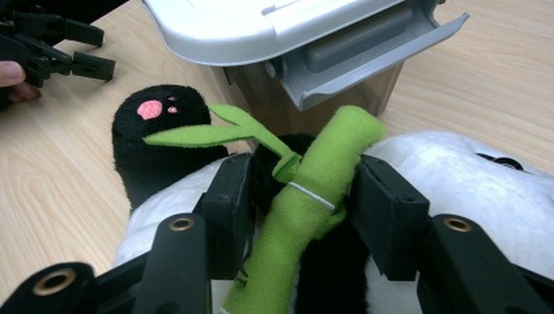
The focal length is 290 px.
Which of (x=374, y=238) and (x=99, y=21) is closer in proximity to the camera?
(x=374, y=238)

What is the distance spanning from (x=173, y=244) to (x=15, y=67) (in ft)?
1.04

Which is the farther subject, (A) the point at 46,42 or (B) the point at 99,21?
(B) the point at 99,21

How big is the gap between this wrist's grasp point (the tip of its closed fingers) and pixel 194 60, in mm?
65

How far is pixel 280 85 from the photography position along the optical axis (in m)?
0.14

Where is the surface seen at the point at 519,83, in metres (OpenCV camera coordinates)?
(0.211, -0.064, 0.245)

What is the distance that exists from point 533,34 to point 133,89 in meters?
0.41

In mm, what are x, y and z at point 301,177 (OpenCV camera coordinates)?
(8, 7, 96)

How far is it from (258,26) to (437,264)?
9.9 centimetres

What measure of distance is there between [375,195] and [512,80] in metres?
0.26

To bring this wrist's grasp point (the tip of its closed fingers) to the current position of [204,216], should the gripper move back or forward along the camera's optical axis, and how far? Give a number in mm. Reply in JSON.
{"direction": "back", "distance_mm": 40}

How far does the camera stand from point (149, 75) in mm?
324

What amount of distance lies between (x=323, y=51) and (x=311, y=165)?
2.54 inches

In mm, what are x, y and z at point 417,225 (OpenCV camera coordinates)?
(36, 17, 71)

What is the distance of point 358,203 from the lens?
0.09 meters

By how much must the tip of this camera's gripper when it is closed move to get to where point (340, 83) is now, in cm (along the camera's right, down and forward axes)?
(1.9, -3.8, 1.0)

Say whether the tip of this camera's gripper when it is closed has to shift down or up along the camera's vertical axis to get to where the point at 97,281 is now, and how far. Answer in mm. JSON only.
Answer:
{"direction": "down", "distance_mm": 20}

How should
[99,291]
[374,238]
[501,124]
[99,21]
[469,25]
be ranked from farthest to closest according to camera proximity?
[99,21] > [469,25] > [501,124] > [374,238] > [99,291]

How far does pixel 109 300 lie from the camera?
0.200 ft

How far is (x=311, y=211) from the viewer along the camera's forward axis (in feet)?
0.30

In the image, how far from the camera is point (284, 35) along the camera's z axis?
11.4 centimetres

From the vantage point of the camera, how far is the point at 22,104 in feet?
1.07

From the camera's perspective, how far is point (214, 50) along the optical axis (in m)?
0.11

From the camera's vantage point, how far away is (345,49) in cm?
13.6

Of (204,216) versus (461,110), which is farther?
(461,110)

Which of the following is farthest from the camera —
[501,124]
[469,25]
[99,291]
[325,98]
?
[469,25]

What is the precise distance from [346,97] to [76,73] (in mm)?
290
